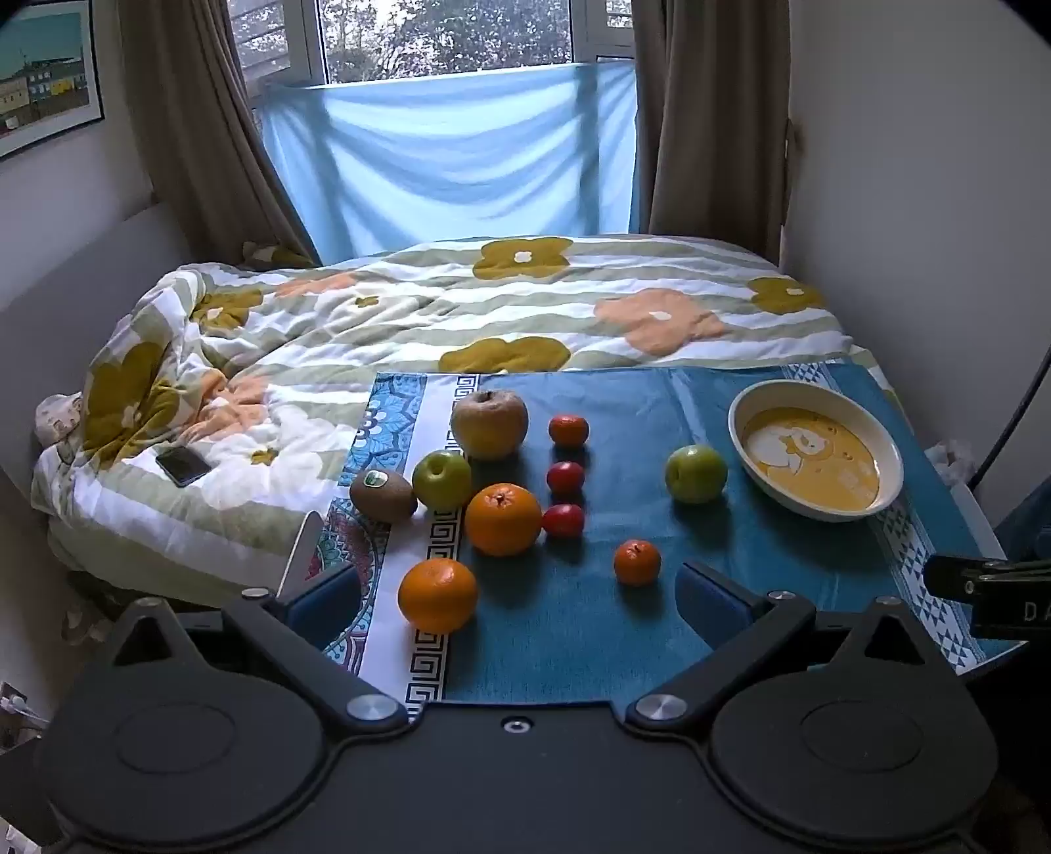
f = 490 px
> whats closer to the camera the blue cloth at pixel (657, 650) or the kiwi at pixel (383, 496)
Answer in a sentence.
Between the blue cloth at pixel (657, 650) and the kiwi at pixel (383, 496), the one closer to the camera is the blue cloth.
> Which one is farther, camera-wise: the flowered duvet at pixel (460, 309) or the cream bowl at pixel (880, 437)? Answer in a sentence.
Between the flowered duvet at pixel (460, 309) and the cream bowl at pixel (880, 437), the greater distance from the camera belongs to the flowered duvet.
> So which is further, the big brownish apple at pixel (489, 422) or the phone at pixel (183, 464)? Answer in a sentence.
Ranking the big brownish apple at pixel (489, 422) and the phone at pixel (183, 464) by depth, the farther comes out as the phone.
